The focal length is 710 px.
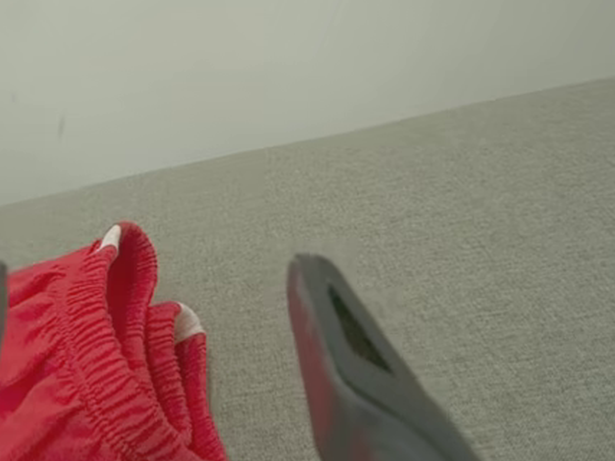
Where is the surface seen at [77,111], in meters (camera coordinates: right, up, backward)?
(-0.205, 0.108, -0.610)

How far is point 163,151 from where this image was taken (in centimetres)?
63.6

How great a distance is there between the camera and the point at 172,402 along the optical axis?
22.9 cm

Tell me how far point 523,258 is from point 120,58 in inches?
15.98

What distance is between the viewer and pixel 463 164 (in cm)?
40.9

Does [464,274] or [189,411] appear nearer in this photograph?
[189,411]

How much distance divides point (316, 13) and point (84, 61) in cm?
20.2

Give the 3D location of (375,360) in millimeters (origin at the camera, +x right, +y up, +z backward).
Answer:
(9, -17, -95)

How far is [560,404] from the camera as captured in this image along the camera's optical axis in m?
0.25

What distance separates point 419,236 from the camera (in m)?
0.34

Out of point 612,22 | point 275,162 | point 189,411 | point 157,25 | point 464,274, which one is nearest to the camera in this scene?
point 189,411

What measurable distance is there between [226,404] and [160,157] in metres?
0.42

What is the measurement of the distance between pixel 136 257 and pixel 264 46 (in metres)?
0.39

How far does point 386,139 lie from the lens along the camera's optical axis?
467 mm

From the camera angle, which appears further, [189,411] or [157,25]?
[157,25]

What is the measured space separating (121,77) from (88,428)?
0.47m

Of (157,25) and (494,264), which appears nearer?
(494,264)

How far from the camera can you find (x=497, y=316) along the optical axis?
0.29 m

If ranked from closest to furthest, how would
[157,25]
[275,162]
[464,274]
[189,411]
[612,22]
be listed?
[189,411]
[464,274]
[275,162]
[157,25]
[612,22]

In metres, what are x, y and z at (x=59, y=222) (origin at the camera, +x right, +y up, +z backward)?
(-0.152, 0.006, -0.417)

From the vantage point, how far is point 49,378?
20.2 cm

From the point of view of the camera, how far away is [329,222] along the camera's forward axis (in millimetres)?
368

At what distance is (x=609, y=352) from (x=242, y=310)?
140mm
